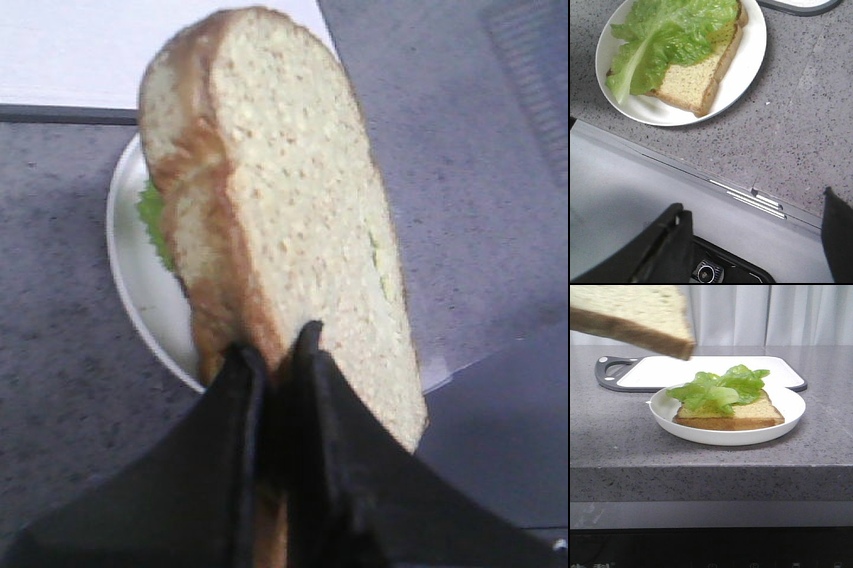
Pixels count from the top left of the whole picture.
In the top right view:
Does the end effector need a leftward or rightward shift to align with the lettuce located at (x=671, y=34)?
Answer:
left
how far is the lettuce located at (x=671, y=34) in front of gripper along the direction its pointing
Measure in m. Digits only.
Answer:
0.225
